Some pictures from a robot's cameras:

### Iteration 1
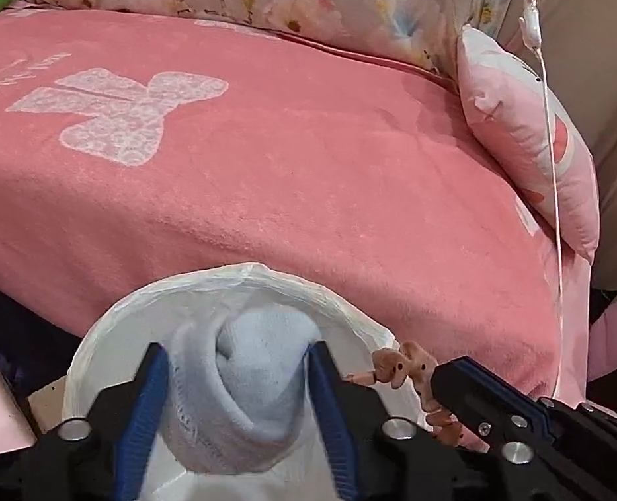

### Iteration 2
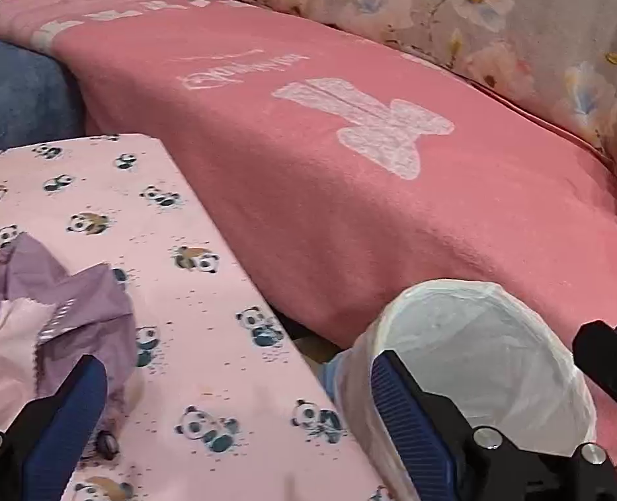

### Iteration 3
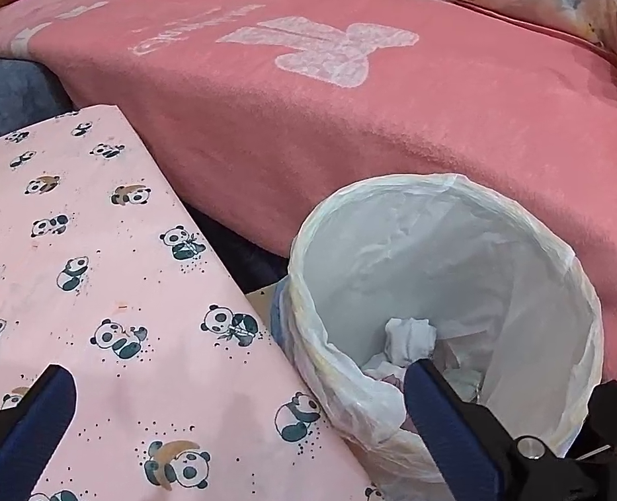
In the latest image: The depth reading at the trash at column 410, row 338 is 0.424 meters.
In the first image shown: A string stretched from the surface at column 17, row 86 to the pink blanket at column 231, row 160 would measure 0.327 meters.
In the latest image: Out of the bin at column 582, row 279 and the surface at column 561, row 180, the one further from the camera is the surface at column 561, row 180.
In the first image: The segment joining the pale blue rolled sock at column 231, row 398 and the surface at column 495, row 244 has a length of 0.405 meters.
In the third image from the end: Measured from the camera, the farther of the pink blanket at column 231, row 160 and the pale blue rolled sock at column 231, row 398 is the pink blanket.
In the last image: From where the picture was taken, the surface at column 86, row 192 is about 0.318 meters away.
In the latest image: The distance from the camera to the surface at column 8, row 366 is 0.199 meters.
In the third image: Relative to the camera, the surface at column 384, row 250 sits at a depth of 0.383 meters.
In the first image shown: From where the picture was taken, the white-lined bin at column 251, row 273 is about 0.321 meters away.
